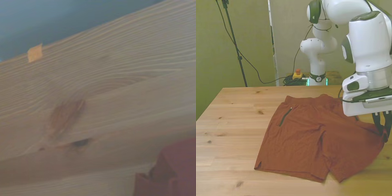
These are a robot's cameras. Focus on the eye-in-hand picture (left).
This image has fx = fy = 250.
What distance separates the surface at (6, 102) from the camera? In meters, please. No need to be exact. 0.32
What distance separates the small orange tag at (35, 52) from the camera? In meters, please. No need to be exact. 0.33
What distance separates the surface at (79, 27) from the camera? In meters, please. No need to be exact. 0.71
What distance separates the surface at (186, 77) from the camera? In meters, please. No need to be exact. 0.27
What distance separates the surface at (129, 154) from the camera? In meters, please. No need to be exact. 0.26
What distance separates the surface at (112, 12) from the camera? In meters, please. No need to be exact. 0.67
